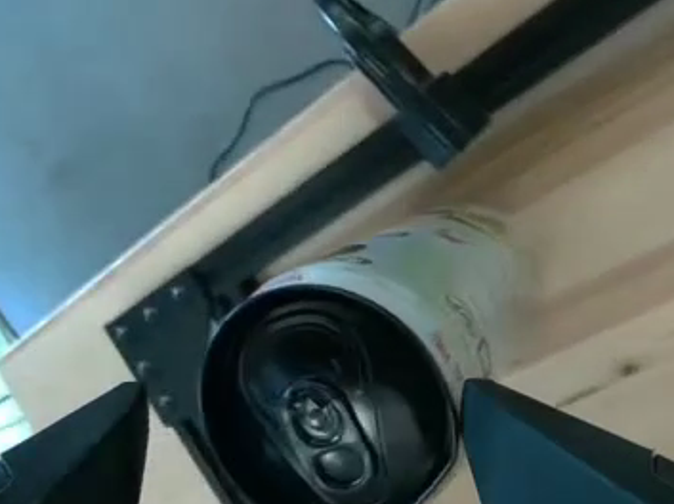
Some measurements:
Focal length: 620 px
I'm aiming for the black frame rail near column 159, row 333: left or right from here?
left
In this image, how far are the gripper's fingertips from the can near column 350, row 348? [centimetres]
1.5 cm
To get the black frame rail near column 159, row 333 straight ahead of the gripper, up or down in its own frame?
down
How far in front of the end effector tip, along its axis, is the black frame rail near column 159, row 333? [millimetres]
182 mm
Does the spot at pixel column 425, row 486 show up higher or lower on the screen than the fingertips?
lower
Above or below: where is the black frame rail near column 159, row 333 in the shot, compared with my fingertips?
above
